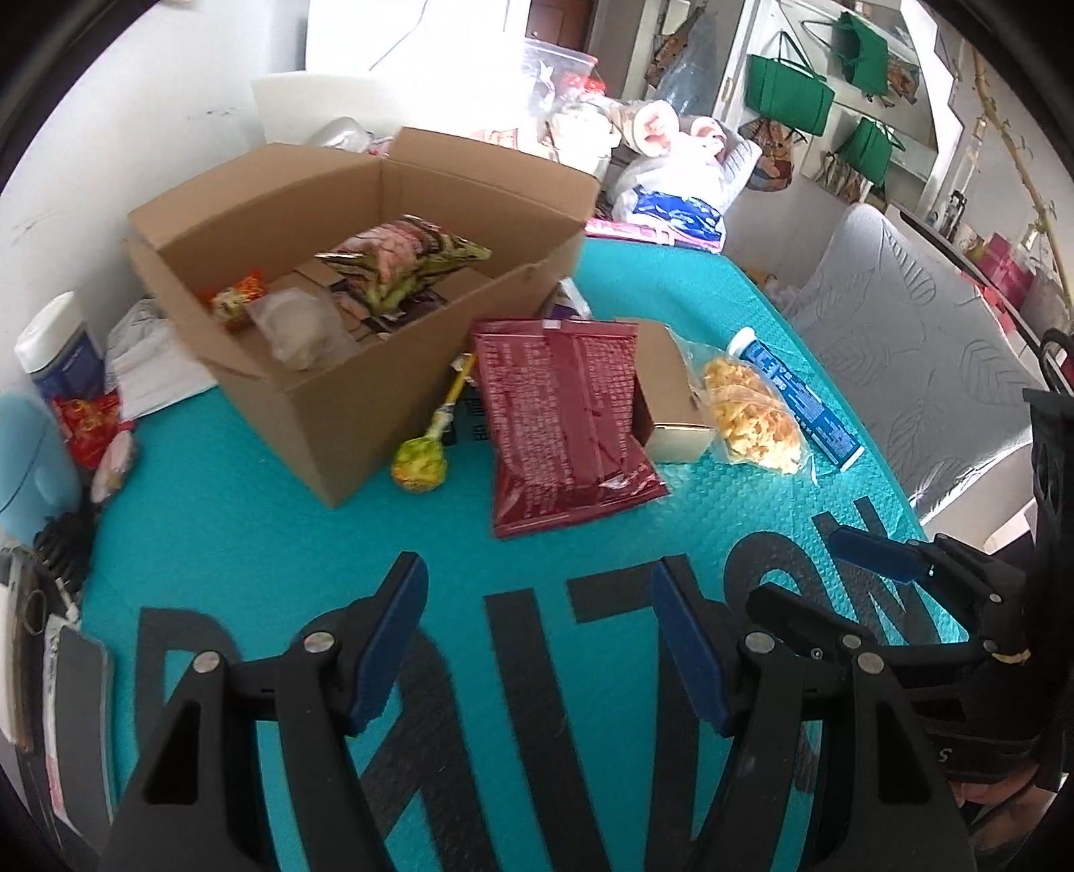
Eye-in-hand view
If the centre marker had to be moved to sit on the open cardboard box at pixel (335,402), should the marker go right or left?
Left.
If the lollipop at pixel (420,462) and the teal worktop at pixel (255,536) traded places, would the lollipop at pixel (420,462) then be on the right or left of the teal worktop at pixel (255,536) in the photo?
Left.
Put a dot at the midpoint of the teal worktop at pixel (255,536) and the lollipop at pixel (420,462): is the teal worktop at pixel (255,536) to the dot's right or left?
Left.
